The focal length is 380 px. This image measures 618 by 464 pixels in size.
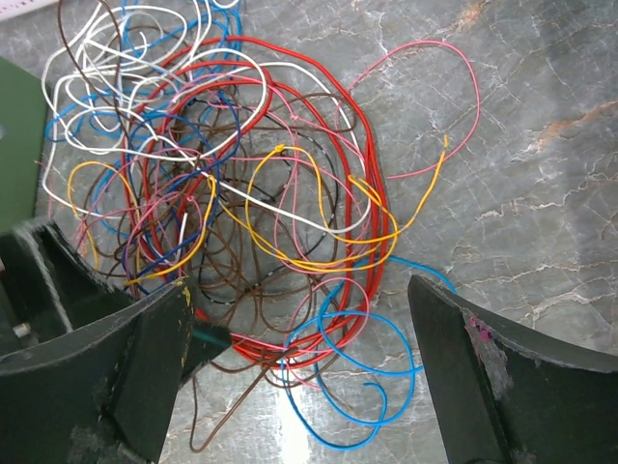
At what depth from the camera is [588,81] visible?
0.760 feet

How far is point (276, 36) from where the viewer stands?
29.9 centimetres

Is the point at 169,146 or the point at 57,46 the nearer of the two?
the point at 169,146

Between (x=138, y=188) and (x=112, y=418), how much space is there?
0.843 ft

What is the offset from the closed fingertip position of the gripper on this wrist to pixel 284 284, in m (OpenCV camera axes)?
(-0.014, 0.016, 0.116)

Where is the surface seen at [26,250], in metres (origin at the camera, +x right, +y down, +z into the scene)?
(-0.107, 0.007, 0.142)

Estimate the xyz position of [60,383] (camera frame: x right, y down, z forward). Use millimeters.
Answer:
(-45, 27, 67)

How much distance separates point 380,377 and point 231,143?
0.190 m

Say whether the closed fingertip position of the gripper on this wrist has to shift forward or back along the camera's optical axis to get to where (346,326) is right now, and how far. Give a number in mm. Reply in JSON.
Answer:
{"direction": "forward", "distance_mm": 99}

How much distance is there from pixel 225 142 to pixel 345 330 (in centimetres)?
15.4

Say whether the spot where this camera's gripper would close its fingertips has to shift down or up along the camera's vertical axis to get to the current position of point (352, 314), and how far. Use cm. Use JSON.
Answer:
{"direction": "down", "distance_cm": 3.2}

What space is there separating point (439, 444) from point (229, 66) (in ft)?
1.011

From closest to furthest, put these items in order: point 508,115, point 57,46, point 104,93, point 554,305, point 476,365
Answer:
point 476,365
point 554,305
point 508,115
point 104,93
point 57,46

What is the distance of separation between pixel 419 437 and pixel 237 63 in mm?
295

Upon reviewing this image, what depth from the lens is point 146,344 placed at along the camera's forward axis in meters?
0.103

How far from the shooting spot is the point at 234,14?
1.021ft

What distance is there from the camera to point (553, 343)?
82 millimetres

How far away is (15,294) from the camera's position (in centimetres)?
15.4

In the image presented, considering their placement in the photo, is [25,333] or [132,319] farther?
[25,333]

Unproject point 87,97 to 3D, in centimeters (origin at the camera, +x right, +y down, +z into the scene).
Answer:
(-20.3, -12.5, 34.5)

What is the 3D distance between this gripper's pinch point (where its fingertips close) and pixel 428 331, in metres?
0.050

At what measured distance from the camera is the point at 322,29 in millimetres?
289

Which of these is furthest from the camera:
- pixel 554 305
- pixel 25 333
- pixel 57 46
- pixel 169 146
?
pixel 57 46

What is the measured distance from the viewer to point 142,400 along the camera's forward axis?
0.100 meters

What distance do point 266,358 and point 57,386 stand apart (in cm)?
20.2

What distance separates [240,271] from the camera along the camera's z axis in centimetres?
27.5
